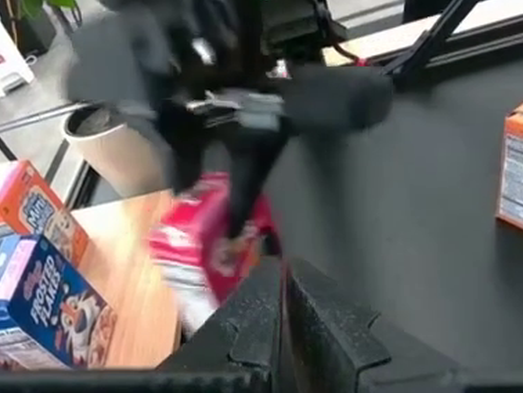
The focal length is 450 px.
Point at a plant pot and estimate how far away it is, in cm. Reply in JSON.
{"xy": [109, 144], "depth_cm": 50.8}
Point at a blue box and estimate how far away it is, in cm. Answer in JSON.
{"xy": [39, 313], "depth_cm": 33.0}
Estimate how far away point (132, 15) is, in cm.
18.9
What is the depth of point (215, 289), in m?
0.281
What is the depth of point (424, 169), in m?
0.496
